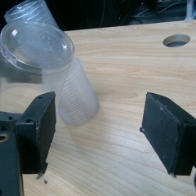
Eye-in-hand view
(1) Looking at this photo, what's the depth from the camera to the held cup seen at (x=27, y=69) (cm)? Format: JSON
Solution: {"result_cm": 11.0}
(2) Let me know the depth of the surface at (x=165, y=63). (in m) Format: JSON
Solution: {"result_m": 0.340}
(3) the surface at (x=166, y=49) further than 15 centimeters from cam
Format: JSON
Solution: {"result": true}
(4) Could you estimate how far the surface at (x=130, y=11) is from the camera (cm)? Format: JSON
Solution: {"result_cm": 191.4}
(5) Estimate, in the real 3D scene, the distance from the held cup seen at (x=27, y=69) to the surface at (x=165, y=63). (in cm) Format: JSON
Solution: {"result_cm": 29.0}
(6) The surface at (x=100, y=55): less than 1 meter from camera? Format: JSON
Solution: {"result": true}
